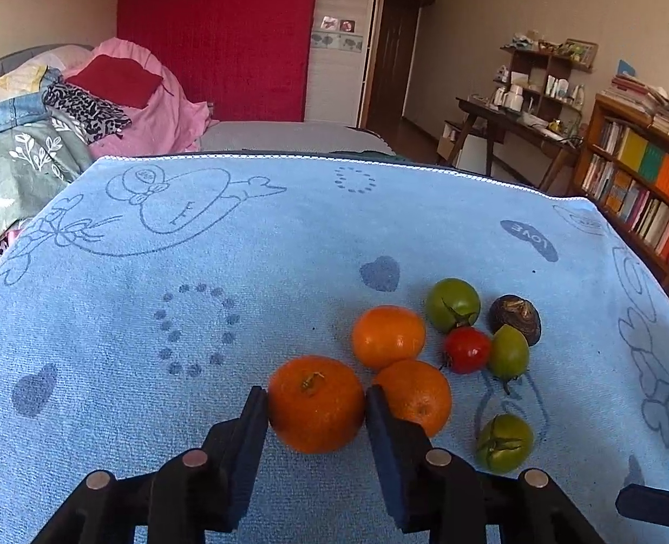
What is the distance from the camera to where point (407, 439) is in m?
0.085

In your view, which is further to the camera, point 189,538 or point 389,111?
point 389,111

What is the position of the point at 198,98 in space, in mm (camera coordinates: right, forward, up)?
(-1142, 2446, 1543)

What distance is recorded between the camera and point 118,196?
271 millimetres

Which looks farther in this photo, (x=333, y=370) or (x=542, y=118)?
(x=542, y=118)

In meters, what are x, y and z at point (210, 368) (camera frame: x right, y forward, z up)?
(-0.062, 0.154, -0.047)

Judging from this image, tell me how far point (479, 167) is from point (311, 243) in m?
2.878

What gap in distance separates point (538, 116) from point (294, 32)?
199.8cm

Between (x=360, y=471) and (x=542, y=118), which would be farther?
(x=542, y=118)

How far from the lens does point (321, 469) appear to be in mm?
125

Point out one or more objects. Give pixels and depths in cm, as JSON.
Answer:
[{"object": "red tomato", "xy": [467, 350], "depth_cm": 17.0}, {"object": "blue towel", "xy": [158, 386], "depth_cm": 14.0}, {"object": "desk", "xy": [515, 120], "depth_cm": 169.7}, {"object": "dark brown fruit", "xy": [515, 319], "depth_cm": 19.6}]

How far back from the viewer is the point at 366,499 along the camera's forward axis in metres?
0.117

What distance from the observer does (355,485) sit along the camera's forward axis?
122mm

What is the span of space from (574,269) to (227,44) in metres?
2.964

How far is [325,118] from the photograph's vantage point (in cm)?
303.5

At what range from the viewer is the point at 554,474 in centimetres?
13.1

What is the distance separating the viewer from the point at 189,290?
19.3 cm

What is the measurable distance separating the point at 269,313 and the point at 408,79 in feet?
18.690
